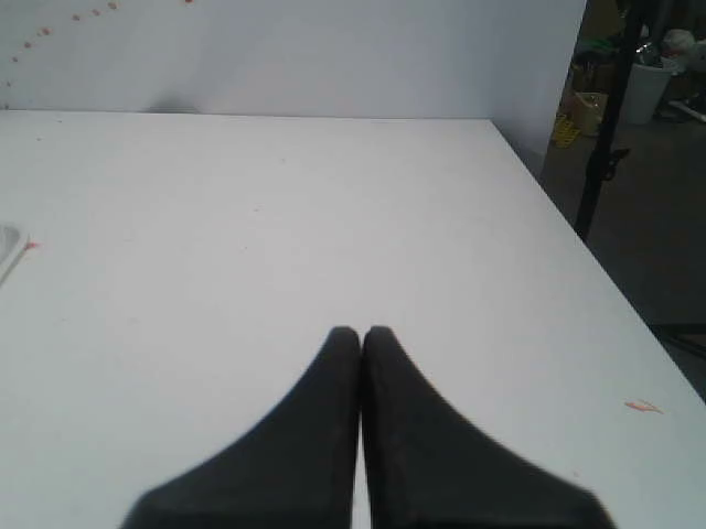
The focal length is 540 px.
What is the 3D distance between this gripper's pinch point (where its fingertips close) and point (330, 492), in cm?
6.5

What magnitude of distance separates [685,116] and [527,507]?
3.607 m

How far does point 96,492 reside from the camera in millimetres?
280

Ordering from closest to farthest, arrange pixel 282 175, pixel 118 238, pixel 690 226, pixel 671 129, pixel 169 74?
pixel 118 238, pixel 282 175, pixel 169 74, pixel 690 226, pixel 671 129

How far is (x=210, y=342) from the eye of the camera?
1.222ft

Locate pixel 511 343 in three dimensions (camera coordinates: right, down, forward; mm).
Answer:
(114, 72, 388)

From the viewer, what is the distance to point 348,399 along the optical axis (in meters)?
0.085

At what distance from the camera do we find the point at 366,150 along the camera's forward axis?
2.126 ft

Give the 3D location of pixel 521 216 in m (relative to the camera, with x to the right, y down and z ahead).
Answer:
(0.167, -0.025, 0.538)

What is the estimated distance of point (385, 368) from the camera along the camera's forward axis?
0.312 ft

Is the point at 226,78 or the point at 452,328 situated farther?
the point at 226,78

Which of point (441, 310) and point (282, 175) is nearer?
point (441, 310)

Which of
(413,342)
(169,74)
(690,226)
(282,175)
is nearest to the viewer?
(413,342)

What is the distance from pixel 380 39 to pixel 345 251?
1.087 feet

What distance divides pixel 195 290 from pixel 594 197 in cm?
66.6

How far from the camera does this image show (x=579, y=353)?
384 millimetres

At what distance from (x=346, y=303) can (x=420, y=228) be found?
0.131 metres

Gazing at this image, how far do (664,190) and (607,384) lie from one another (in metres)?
2.250

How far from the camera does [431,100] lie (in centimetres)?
72.6

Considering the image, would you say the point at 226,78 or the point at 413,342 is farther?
the point at 226,78

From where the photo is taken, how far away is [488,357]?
0.374m

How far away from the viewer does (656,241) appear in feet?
6.351

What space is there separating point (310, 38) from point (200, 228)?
310 mm

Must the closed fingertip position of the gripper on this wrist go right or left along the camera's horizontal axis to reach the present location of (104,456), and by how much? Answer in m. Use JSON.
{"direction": "left", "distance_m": 0.135}

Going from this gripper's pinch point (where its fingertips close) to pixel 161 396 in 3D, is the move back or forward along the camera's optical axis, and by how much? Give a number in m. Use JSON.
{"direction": "forward", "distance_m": 0.213}

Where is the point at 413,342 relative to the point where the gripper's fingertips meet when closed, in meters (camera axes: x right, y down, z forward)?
(0.042, 0.037, 0.262)

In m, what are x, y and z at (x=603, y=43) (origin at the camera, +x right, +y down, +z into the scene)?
(1.395, -1.099, 3.035)
